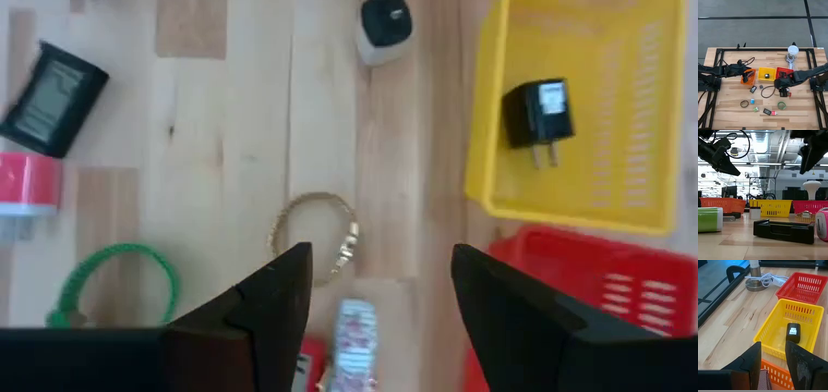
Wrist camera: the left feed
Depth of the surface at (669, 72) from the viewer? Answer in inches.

8.2

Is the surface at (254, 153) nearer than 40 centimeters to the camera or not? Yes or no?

Yes.

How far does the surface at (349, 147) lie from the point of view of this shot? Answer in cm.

24.1

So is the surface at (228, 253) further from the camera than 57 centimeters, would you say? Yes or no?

No.

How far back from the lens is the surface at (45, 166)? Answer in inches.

8.1

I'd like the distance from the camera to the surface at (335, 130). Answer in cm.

24.0

